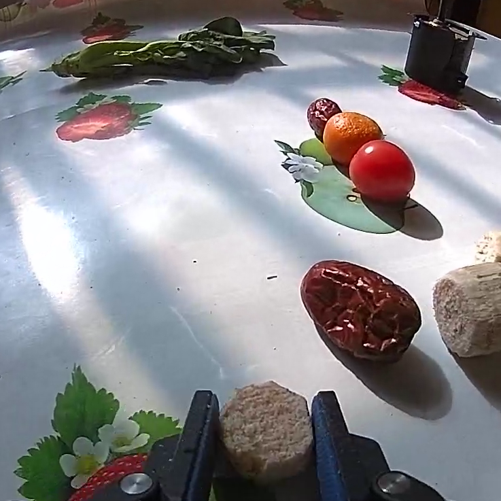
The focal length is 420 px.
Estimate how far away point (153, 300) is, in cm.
15.4
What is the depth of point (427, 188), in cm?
21.1
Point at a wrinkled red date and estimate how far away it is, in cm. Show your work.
Location: (367, 315)
Edges: (302, 279), (411, 340)
Apparent size = √((411 − 302)² + (340 − 279)²) = 125 px
Real size ≈ 4.2 cm
Depth = focal length × real size / apparent size = 420 × 4.2 / 125 = 14.1 cm
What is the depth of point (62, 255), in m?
0.168
